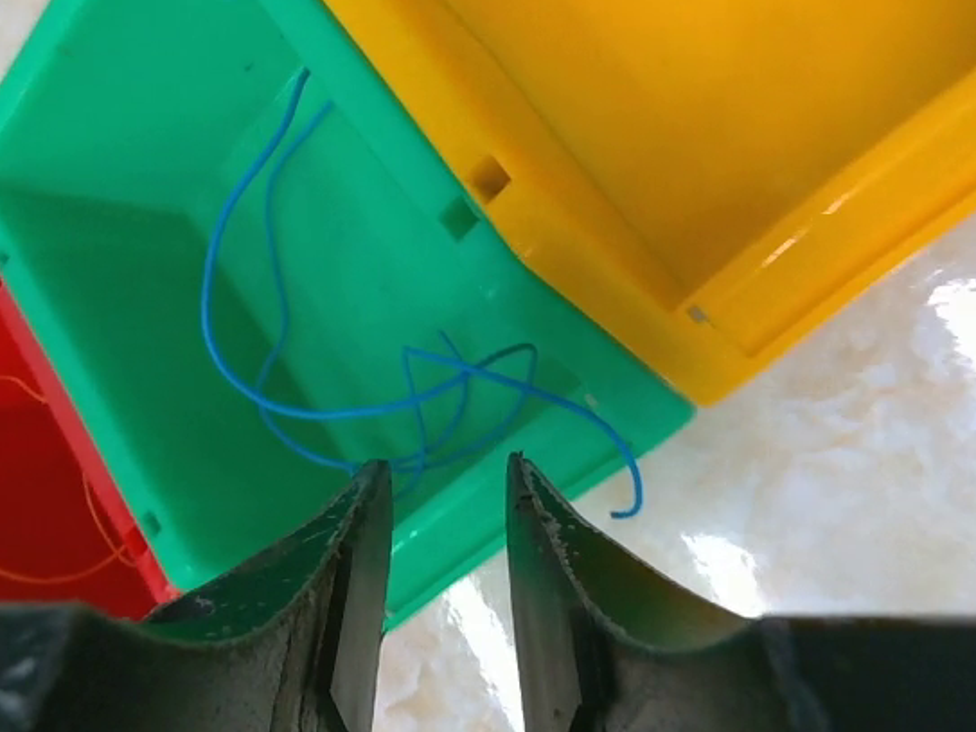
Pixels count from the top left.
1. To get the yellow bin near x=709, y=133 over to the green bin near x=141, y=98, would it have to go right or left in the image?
left
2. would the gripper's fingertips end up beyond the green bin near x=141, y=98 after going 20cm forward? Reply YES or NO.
YES
